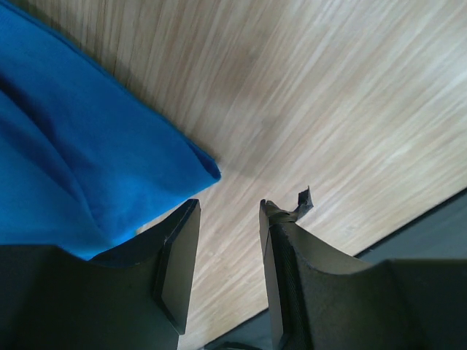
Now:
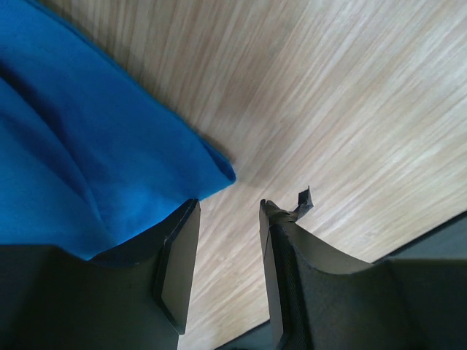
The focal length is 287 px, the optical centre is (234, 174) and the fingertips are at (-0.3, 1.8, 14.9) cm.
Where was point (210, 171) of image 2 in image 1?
[195, 169]
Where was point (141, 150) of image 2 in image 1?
[129, 150]
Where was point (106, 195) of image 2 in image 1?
[97, 194]
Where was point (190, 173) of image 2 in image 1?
[177, 172]
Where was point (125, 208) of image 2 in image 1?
[116, 206]
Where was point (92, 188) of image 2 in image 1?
[83, 188]
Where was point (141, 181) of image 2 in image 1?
[131, 181]
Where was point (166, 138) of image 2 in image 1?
[153, 138]
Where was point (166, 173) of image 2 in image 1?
[154, 172]
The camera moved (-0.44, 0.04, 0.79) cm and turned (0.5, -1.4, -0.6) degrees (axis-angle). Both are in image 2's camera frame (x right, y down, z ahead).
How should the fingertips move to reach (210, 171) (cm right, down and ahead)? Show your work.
Match in image 1: (195, 169)
Lens distortion: small
Without the rotation = (195, 169) rotated by (-0.5, 1.4, 0.6) degrees = (202, 171)
Disparity in x = 202 - 210 = -8 px, too small to triangulate
Estimated depth ≈ 14.4 cm
Right of the camera = (x - centre x) × depth / focal length = (210 - 234) × 14.4 / 287 = -1.2 cm
Down from the camera = (y - centre y) × depth / focal length = (171 - 174) × 14.4 / 287 = -0.2 cm
From the fingertips = (right, down, depth) - fingertips = (-1.2, -0.2, 14.4) - (-0.3, 1.8, 14.9) = (-0.9, -2.0, -0.5) cm
Would closing now pinch that exact spot? maybe
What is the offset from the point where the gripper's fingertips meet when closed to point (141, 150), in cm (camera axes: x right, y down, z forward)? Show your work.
Match in image 1: (129, 150)
Lens distortion: small
Without the rotation = (129, 150) rotated by (-0.5, 1.4, 0.6) degrees = (137, 152)
Disparity in x = 137 - 141 = -4 px, too small to triangulate
Estimated depth ≈ 13.7 cm
Right of the camera = (x - centre x) × depth / focal length = (141 - 234) × 13.7 / 287 = -4.4 cm
Down from the camera = (y - centre y) × depth / focal length = (150 - 174) × 13.7 / 287 = -1.1 cm
From the fingertips = (right, down, depth) - fingertips = (-4.4, -1.1, 13.7) - (-0.3, 1.8, 14.9) = (-4.1, -2.9, -1.2) cm
Would closing now pinch that exact spot? no
